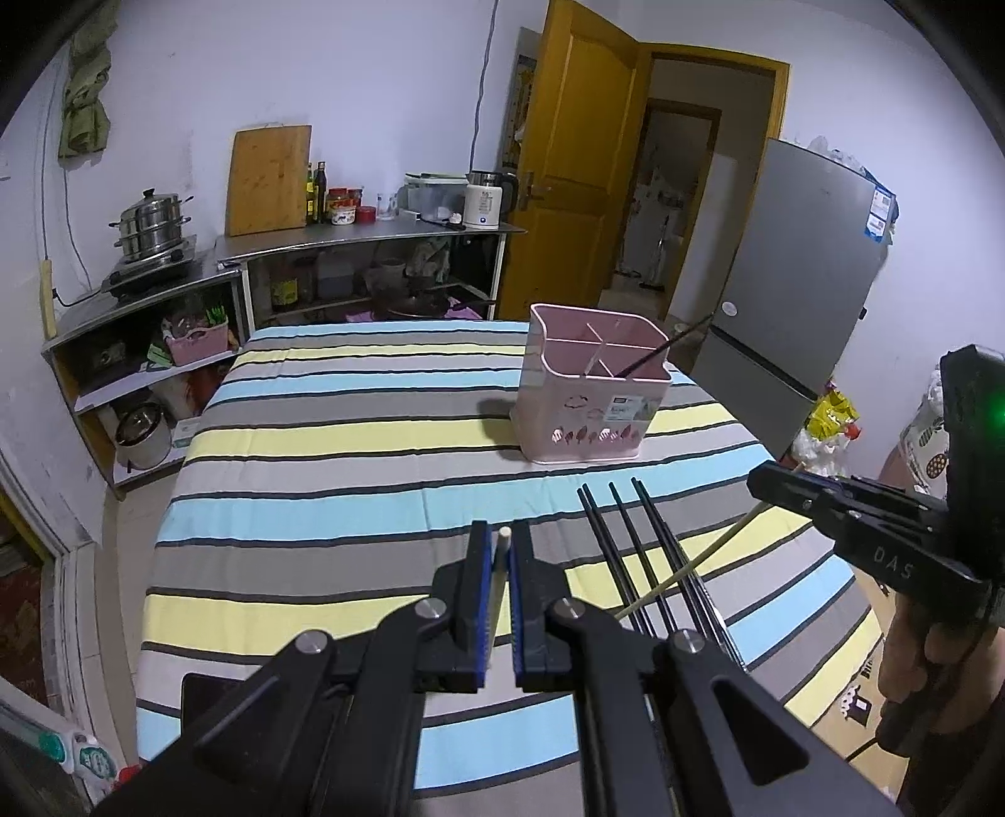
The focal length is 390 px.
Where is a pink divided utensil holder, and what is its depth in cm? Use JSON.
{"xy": [573, 412], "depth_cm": 37.9}
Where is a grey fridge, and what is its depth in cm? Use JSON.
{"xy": [808, 259], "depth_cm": 84.0}
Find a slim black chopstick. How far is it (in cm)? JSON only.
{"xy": [633, 534], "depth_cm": 34.7}
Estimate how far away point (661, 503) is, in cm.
38.6
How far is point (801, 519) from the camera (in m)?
0.382
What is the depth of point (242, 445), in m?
0.351
